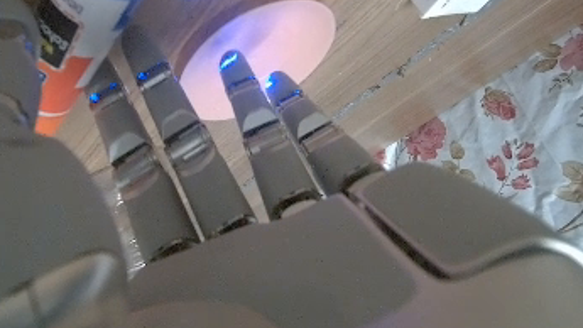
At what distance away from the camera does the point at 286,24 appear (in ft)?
0.648

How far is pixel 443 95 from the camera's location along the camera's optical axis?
51.0 centimetres

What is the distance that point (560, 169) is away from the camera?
514 millimetres

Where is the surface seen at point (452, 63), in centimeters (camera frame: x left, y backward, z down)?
(-15.8, -41.3, -9.5)

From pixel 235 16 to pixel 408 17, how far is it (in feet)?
0.476

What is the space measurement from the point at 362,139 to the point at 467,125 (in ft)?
0.531

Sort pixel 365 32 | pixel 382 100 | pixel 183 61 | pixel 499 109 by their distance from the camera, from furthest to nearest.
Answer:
pixel 499 109
pixel 382 100
pixel 365 32
pixel 183 61

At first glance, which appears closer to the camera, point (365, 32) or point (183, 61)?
point (183, 61)

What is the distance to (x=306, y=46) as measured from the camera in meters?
0.227

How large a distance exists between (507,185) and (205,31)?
1.591 ft

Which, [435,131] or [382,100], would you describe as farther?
[435,131]

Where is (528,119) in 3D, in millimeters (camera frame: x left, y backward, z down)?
(-291, -536, -55)

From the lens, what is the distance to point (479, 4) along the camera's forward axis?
0.899ft

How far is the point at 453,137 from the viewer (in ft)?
1.915

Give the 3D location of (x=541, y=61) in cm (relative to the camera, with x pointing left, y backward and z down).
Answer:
(-30.8, -53.4, -12.1)

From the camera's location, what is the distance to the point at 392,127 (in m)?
0.536

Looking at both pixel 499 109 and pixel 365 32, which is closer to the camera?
pixel 365 32

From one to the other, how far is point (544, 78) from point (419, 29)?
1.016ft

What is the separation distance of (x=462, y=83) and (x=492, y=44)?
0.080 metres

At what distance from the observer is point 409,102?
46.8 cm

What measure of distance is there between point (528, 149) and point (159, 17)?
1.681ft

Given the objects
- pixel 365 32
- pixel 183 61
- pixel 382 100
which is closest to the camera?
pixel 183 61

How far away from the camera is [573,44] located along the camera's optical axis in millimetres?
518
